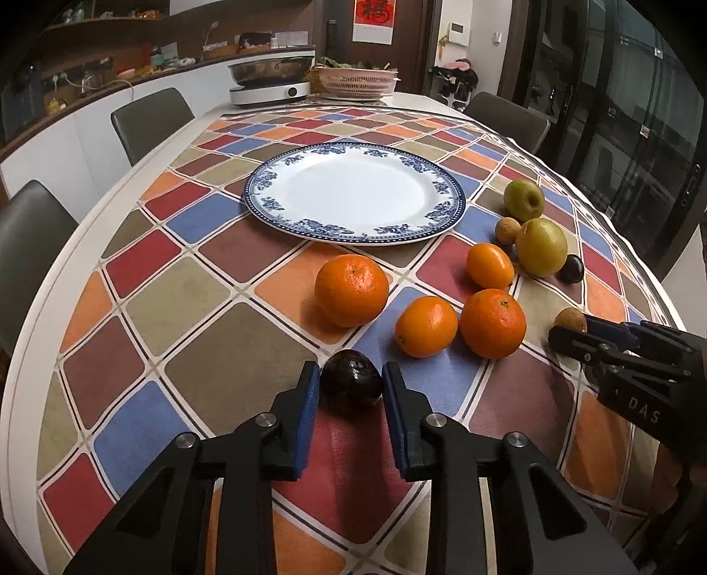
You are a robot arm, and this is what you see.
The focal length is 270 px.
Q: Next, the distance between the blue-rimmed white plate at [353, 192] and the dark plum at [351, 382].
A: 19.7 centimeters
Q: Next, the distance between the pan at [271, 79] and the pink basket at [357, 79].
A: 24.0 centimeters
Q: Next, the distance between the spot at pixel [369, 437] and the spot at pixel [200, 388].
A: 9.2 centimeters
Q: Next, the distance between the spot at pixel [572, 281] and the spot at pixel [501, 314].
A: 13.7 centimeters
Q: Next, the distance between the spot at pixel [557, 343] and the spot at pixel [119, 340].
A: 29.7 centimeters
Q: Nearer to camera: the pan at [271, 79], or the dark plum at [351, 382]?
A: the dark plum
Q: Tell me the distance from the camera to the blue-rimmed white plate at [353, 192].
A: 25.0 centimeters
